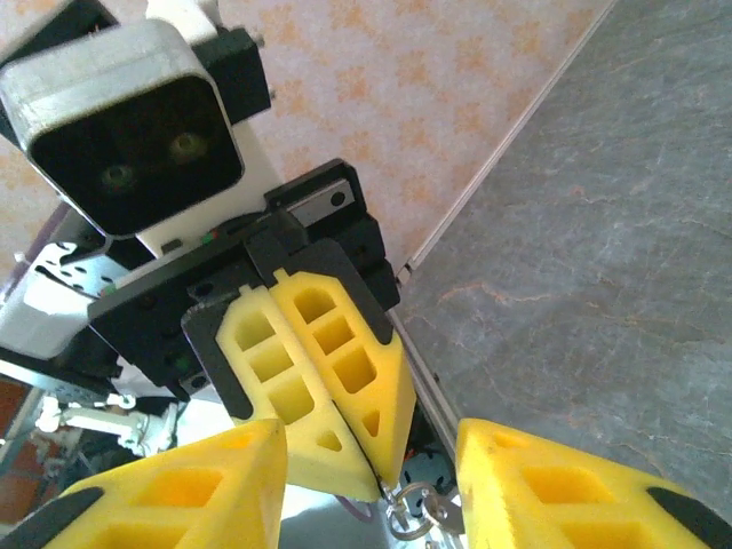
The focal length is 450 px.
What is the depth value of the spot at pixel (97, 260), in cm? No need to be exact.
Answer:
28 cm or so.
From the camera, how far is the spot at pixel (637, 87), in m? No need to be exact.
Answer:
0.50 m or so.
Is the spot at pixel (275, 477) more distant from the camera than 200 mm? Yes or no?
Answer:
No.
